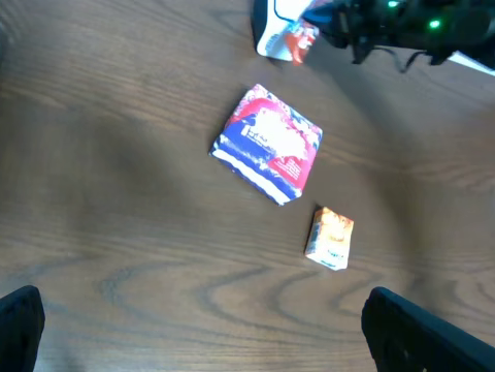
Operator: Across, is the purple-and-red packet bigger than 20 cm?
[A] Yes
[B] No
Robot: [B]
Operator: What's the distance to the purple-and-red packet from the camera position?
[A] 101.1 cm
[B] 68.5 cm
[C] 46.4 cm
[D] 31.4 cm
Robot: [C]
